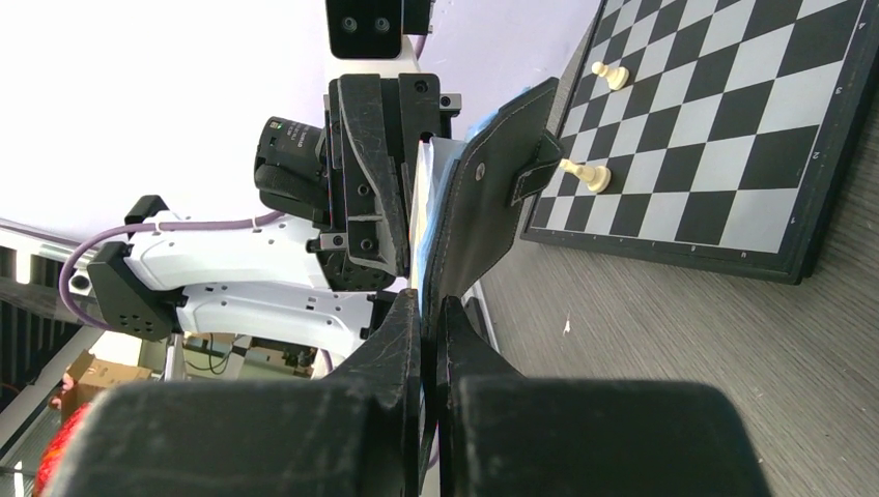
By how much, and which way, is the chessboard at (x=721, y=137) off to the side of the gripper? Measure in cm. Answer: Right: 18 centimetres.
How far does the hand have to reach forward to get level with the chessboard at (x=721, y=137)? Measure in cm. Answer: 16 centimetres.
